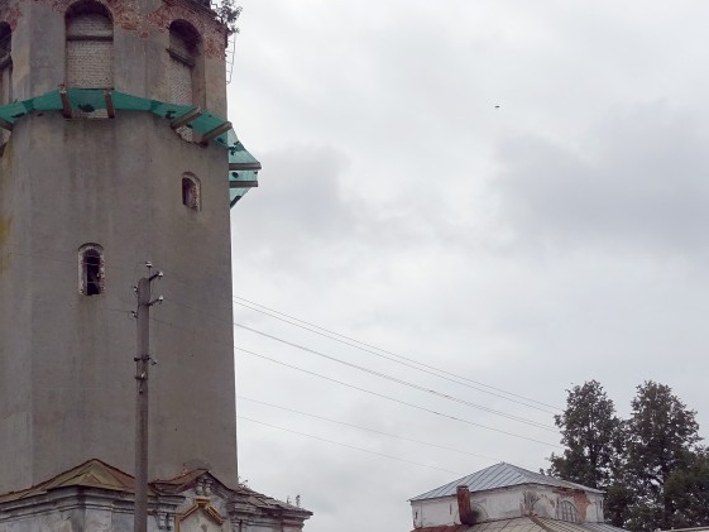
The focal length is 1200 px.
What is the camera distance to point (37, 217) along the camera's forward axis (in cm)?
2727

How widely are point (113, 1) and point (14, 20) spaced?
8.20 feet

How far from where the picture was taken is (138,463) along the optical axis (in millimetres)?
19447

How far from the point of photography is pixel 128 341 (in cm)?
2679

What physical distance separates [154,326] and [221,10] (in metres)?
9.06

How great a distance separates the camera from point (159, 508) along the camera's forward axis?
2491 cm

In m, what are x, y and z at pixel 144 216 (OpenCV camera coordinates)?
(-4.91, -1.16, 27.84)

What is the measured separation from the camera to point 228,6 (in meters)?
31.5

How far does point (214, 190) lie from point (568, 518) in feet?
78.7

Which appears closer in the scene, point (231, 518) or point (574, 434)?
point (231, 518)

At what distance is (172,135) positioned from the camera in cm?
2897

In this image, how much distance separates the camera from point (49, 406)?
26.0m

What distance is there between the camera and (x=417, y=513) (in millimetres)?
47201

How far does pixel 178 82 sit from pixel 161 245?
470cm

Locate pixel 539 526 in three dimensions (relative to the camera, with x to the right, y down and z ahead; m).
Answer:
(6.32, 8.95, 41.40)

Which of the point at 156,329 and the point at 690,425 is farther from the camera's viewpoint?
the point at 690,425

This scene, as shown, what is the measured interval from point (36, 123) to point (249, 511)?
10.3m

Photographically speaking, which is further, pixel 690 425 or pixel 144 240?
pixel 690 425

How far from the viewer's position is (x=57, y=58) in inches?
1114

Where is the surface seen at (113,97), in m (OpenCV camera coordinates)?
(-5.62, -3.91, 27.76)

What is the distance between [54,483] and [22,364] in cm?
315
